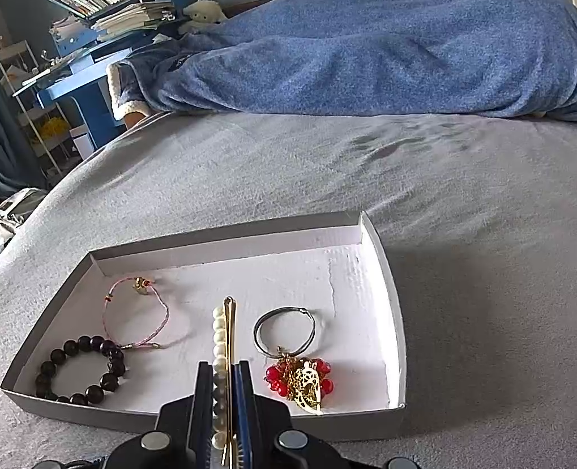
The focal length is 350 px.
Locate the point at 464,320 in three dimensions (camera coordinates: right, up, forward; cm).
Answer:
(13.4, -5.8, 23.2)

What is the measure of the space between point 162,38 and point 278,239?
1.15m

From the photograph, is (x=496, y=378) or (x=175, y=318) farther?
(x=175, y=318)

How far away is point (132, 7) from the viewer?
3.089 feet

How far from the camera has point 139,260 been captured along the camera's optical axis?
338 millimetres

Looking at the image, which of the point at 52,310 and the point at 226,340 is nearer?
the point at 226,340

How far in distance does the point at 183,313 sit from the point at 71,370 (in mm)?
112

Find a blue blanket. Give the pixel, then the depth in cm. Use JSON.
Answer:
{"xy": [394, 54], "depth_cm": 70.5}

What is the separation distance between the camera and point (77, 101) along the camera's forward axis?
4.949 feet

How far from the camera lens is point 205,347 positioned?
245mm

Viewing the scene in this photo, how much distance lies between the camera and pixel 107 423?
0.587ft

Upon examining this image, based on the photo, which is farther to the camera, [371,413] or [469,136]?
[469,136]

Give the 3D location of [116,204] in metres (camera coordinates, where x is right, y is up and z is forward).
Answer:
(-0.274, 0.055, 0.516)

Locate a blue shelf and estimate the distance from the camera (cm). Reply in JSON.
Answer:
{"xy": [110, 20], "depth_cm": 96.9}

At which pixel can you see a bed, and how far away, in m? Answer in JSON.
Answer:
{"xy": [479, 269], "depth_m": 0.275}

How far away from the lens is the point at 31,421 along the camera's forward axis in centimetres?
19.5

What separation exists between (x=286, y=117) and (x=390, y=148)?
0.35 m

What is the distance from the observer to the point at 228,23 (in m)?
1.06

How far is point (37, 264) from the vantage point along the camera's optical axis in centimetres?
40.0

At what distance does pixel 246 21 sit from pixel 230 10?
0.47 metres
